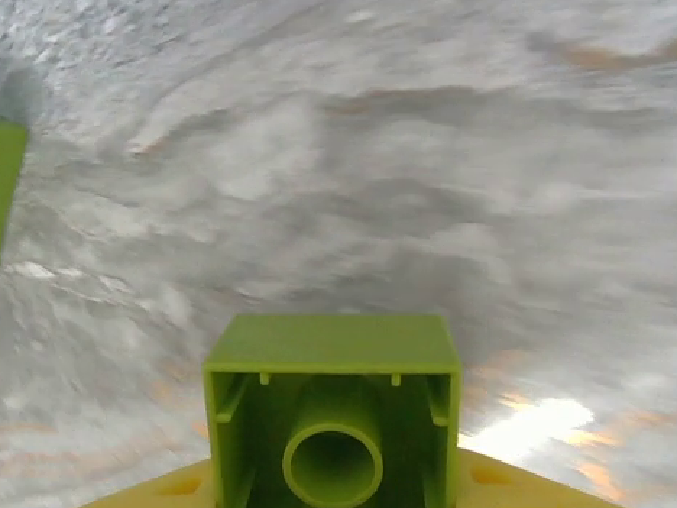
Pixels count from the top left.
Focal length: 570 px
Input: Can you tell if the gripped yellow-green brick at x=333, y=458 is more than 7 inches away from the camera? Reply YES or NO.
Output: NO
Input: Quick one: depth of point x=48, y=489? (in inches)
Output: I'd say 5.0 inches.
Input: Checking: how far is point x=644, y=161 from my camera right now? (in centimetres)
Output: 10.6 centimetres or so.
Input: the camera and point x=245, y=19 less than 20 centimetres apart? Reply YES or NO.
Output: YES
